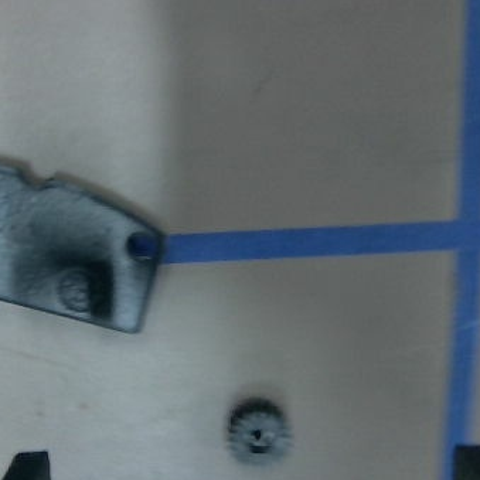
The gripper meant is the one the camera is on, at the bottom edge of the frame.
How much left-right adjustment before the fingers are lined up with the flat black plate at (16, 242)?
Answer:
left: 6.9cm
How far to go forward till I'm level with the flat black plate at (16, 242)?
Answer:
approximately 5.0cm
